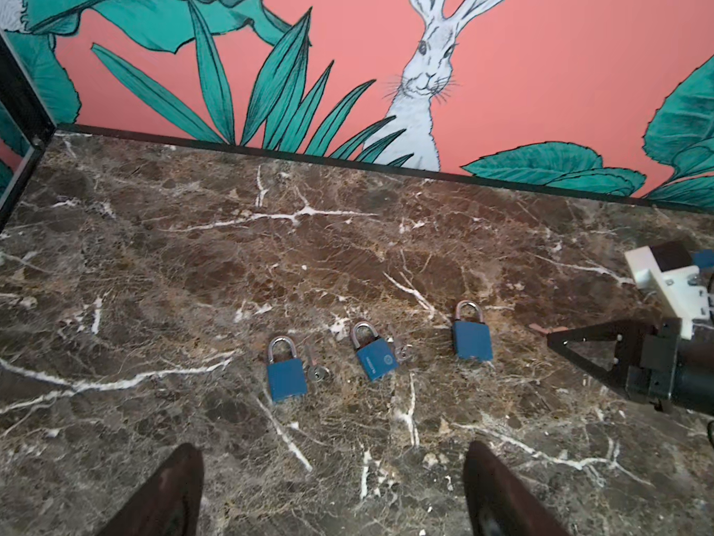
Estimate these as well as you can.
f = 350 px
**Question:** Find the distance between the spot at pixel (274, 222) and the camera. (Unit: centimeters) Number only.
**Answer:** 46.9

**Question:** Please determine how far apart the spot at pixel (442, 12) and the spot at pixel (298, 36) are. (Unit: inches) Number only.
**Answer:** 6.8

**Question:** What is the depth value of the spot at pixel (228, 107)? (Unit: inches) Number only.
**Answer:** 19.3

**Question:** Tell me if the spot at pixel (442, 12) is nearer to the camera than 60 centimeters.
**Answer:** Yes

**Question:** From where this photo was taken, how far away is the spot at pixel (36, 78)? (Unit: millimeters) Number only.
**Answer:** 434

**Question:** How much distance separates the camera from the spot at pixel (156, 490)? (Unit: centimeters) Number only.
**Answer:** 7.2

